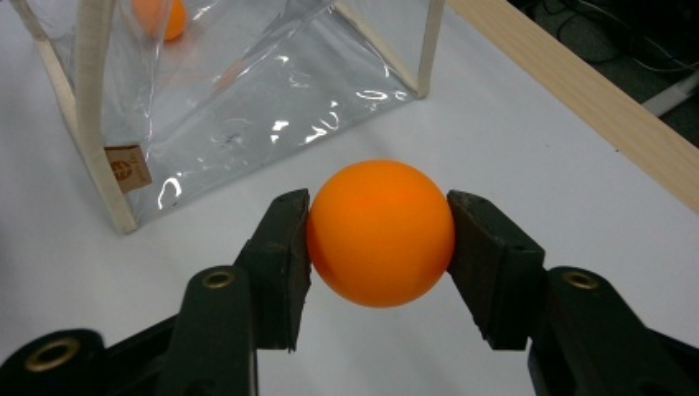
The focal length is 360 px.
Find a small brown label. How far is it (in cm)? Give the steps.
Position in the image: (124, 155)
Edge pixels: (112, 171), (144, 159)
Size in pixels = √((144 - 112)² + (171 - 159)²) = 34 px
Actual size ≈ 1.8 cm
Distance from the camera = focal length × actual size / size in pixels = 360 × 1.8 / 34 = 19.1 cm
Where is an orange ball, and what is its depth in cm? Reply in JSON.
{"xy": [379, 226], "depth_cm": 7.3}
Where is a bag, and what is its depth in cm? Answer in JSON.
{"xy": [193, 106], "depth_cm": 27.8}
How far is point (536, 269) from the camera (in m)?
0.07
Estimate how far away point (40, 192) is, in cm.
23.5
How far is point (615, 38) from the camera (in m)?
1.39
